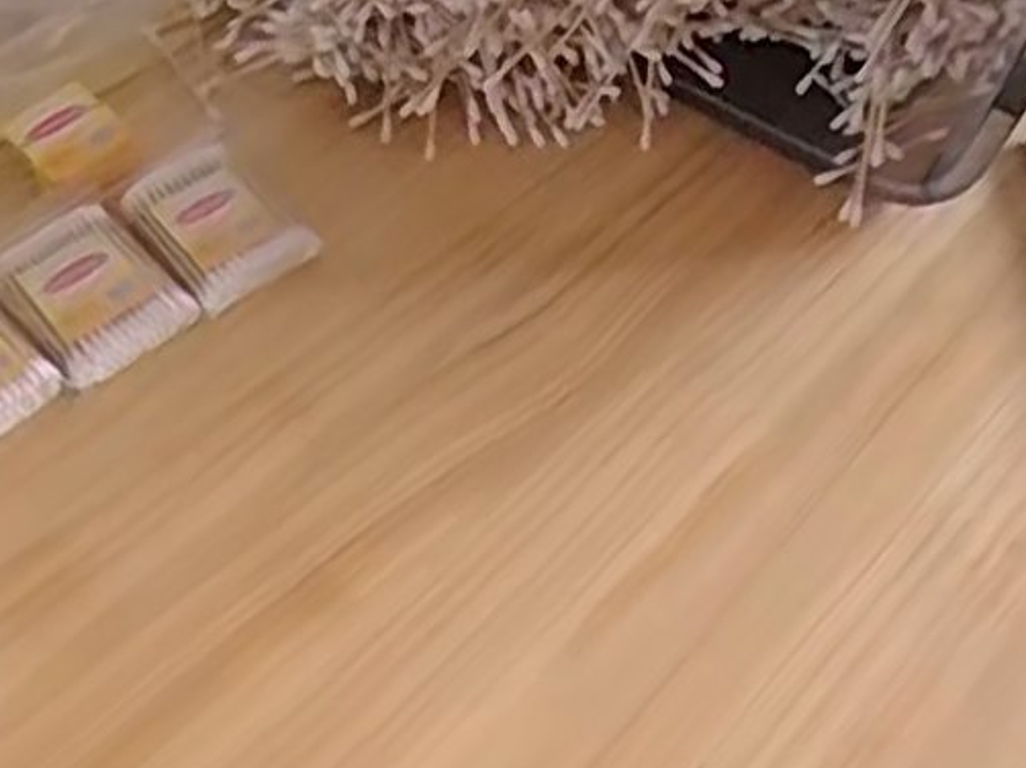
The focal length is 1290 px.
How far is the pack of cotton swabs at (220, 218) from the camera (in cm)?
55.4
